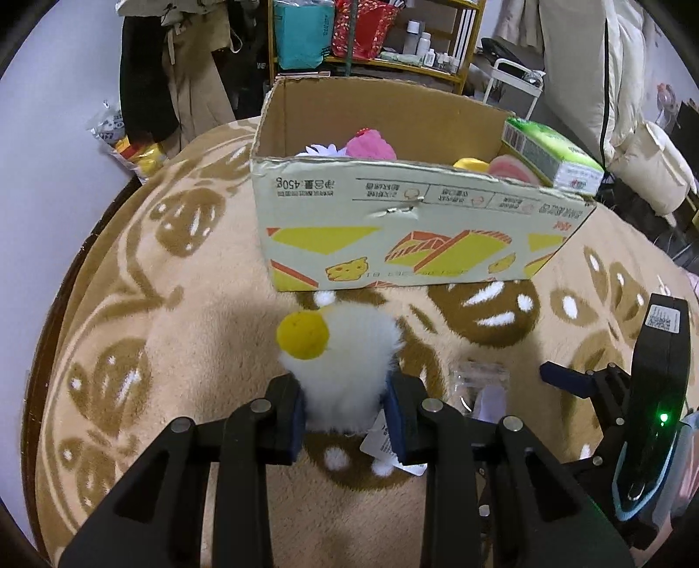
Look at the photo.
### Depth to the spot at x=174, y=398, please.
A: 843 millimetres B: 151 millimetres C: 475 millimetres D: 268 millimetres
B

### Depth to the spot at x=160, y=138, please.
A: 652 millimetres B: 429 millimetres
A

### Depth to the spot at x=364, y=444, please.
A: 310 millimetres B: 149 millimetres
B

### Depth to the spot at x=446, y=309, please.
A: 65 millimetres B: 116 millimetres C: 206 millimetres
C

### Depth to the spot at x=531, y=395, please.
A: 172 millimetres B: 557 millimetres C: 1004 millimetres D: 309 millimetres
A

### Depth to the spot at x=269, y=239, please.
A: 244 millimetres B: 81 millimetres C: 47 millimetres D: 140 millimetres
D

### Let me know the depth of the spot at x=336, y=353.
A: 144 millimetres B: 96 millimetres
B

